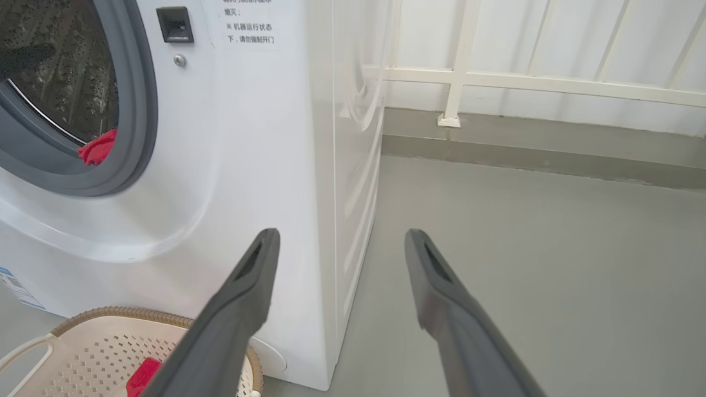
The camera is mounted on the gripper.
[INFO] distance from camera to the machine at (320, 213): 10.2 inches.
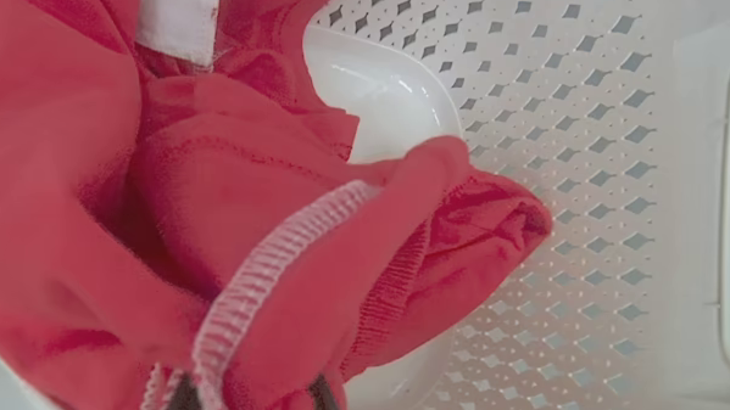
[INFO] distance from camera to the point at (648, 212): 8.5 inches.
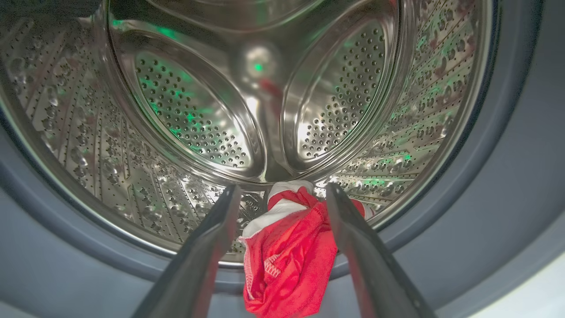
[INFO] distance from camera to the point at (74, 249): 6.5 inches.
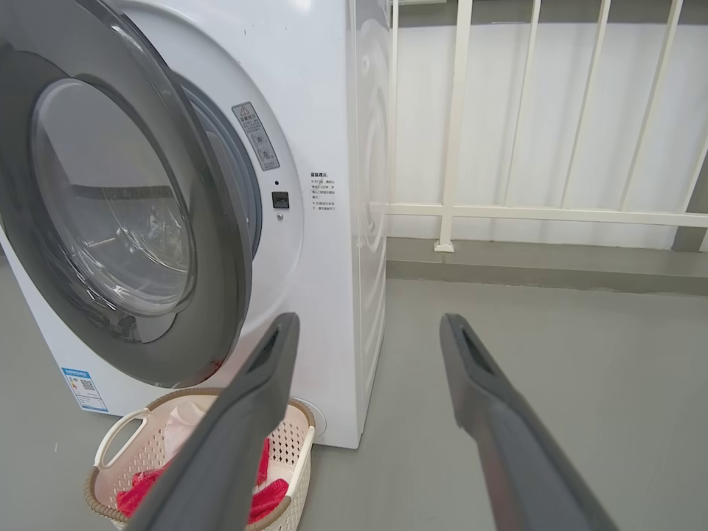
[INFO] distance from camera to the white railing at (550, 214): 52.1 inches.
